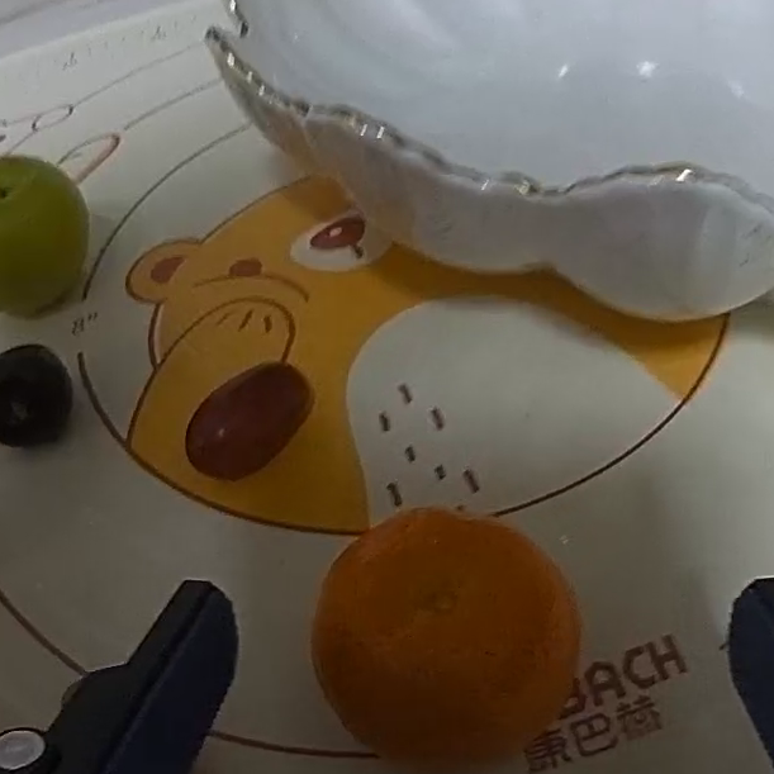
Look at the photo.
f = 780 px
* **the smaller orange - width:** 4.4 cm
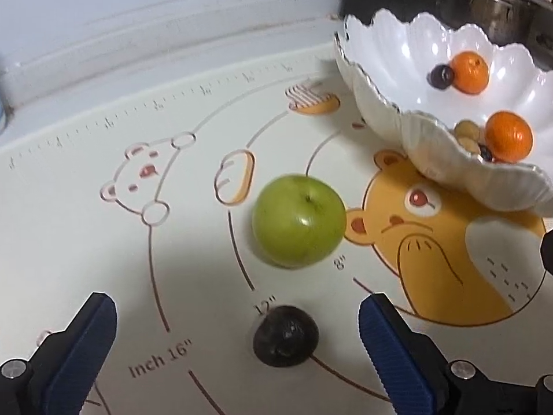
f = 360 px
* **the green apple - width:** 4.9 cm
